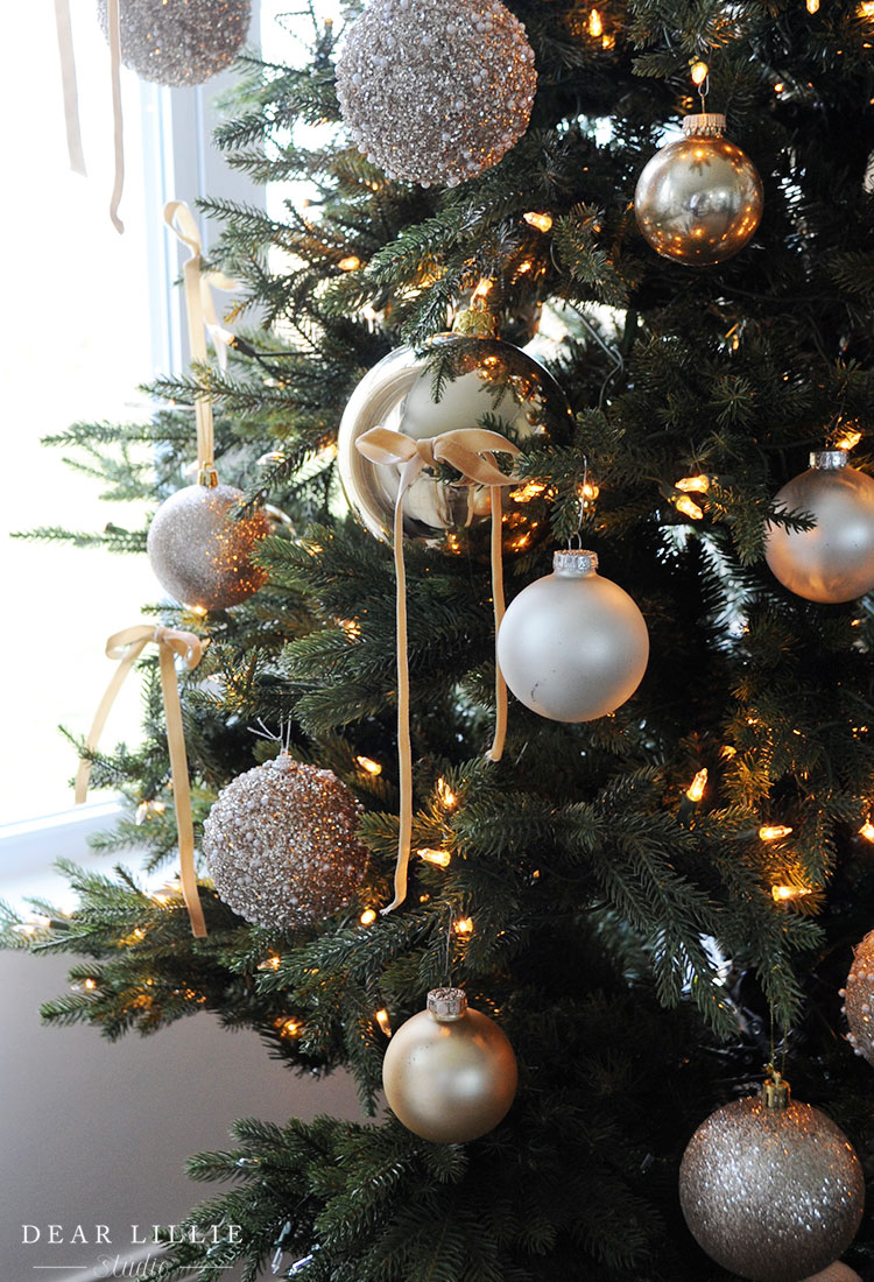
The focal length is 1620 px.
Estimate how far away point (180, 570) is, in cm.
99.1
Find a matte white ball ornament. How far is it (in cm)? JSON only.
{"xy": [573, 642], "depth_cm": 72.3}
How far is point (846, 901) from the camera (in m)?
0.963
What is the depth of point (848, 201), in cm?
85.5
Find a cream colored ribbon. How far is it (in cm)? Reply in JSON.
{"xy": [471, 473], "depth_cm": 75.8}
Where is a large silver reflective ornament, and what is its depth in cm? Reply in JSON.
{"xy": [437, 411], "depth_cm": 80.8}
